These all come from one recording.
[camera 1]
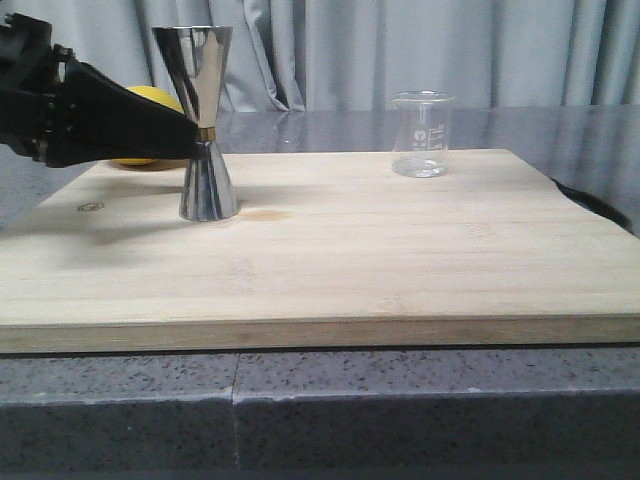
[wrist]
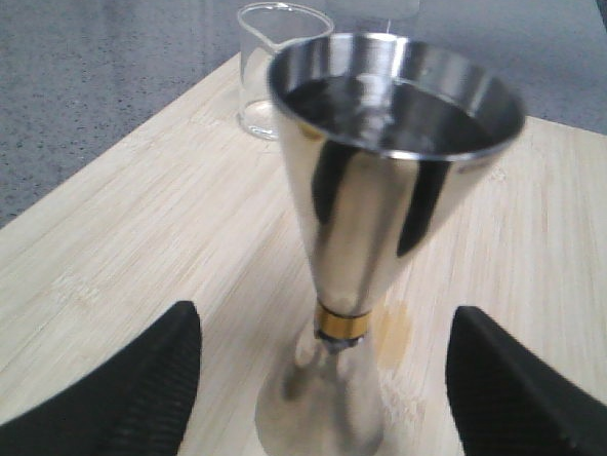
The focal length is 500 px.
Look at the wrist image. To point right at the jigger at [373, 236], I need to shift 0.009 m right and 0.032 m up.
